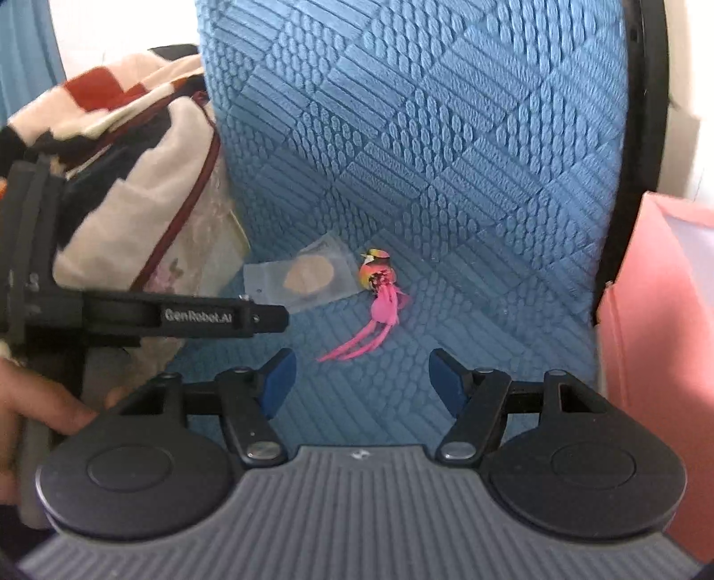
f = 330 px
Taking depth into account, point <433, 279> and point <241, 204> are two hundred nine millimetres apart.
Point <405, 148> appears at a camera distance of two hundred forty-five millimetres.
The straight-line distance between point <504, 303> and point <107, 187> is three hundred fifty-five millimetres.
Between point <588, 466> and point <504, 303>, the one lying at greater depth is point <504, 303>.
